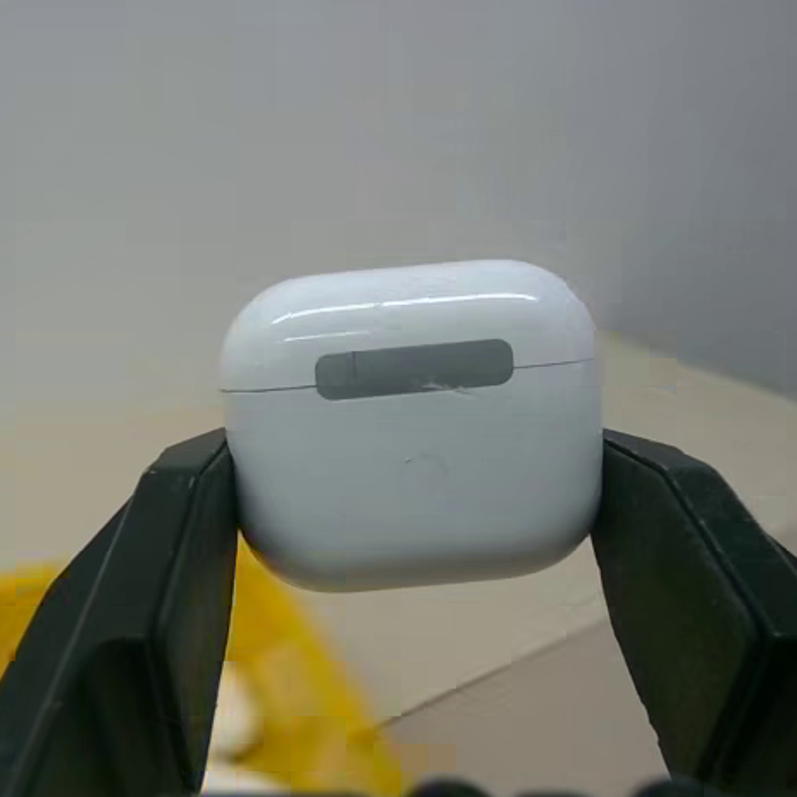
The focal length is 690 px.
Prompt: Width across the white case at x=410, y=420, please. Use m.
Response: 0.047

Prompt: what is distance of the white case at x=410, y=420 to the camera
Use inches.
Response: 3.3

